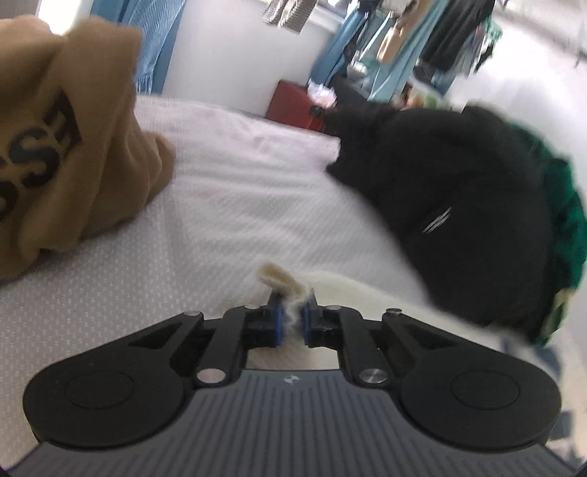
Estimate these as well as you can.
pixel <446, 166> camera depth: 272 millimeters
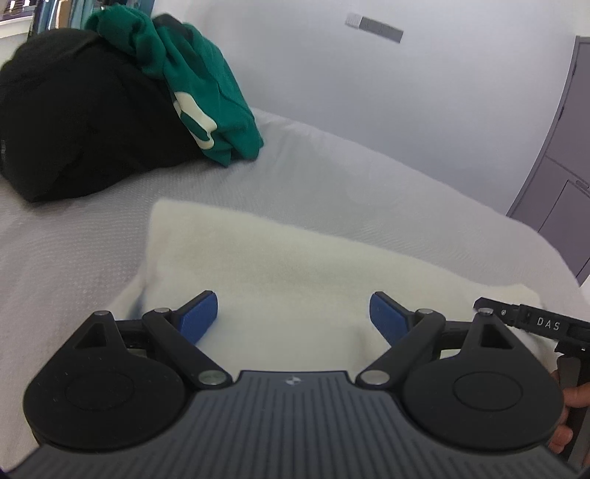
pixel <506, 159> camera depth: 1418 millimeters
